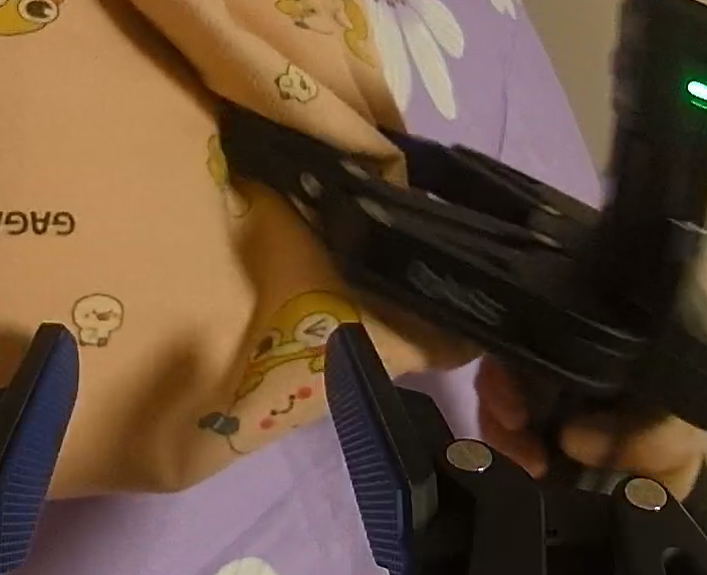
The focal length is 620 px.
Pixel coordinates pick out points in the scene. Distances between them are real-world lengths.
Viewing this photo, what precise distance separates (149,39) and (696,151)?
0.514 feet

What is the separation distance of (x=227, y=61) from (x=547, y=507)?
14.6 centimetres

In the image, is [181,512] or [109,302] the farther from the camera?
[181,512]

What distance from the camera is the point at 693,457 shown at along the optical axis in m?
0.159

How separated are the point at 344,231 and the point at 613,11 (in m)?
1.052

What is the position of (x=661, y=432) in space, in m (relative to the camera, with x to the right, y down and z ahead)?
(0.088, 0.043, 0.156)

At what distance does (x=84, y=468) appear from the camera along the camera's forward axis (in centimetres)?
13.3

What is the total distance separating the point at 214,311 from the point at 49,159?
5.9cm

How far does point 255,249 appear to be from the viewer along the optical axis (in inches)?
7.00

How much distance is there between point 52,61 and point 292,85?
0.072m

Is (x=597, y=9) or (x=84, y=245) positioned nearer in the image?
(x=84, y=245)

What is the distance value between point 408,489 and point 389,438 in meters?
0.011

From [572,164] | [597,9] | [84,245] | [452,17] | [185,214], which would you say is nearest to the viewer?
[84,245]

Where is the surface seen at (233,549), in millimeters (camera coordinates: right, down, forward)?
(-33, 83, 180)

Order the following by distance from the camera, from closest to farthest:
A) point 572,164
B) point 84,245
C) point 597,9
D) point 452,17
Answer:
point 84,245
point 452,17
point 572,164
point 597,9

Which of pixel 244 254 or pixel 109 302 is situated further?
pixel 244 254

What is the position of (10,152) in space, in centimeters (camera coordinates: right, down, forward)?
(-8.3, -3.2, 13.2)

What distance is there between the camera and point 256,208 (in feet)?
0.593

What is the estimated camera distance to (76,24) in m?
0.150

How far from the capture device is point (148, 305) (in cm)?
15.0

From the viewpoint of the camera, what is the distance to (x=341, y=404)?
0.114 m

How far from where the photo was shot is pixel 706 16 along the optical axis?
124 mm

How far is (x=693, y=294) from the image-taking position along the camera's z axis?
148mm
